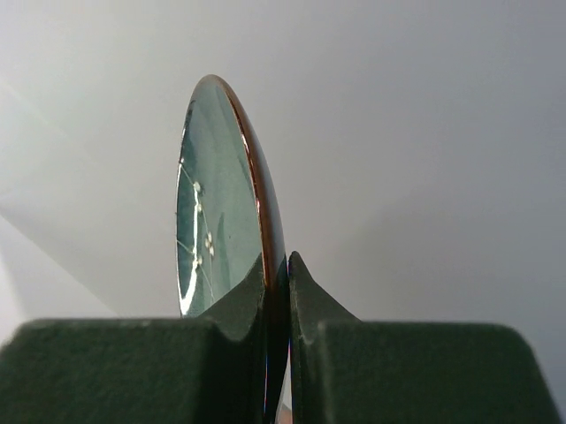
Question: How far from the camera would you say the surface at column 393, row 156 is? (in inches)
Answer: 11.9 in

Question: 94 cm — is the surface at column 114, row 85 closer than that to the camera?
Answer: Yep

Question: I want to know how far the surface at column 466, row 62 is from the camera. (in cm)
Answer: 23.9 cm

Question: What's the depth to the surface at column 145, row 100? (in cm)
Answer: 41.4 cm

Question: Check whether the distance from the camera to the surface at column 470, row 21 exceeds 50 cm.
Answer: Nope

